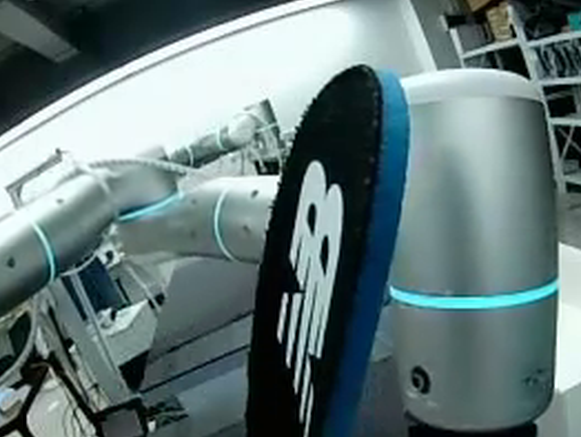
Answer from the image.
1. At what distance from the camera does the point at [522, 14] appear?
about 337 centimeters
2. From this vantage point, how far off is the point at [575, 413]?
about 46 centimeters
3. How much distance separates the camera from the point at [480, 149]?
about 20 centimeters
4. Judging from the image, how far is the point at [522, 14] from the point at [258, 123]?
about 303 centimeters
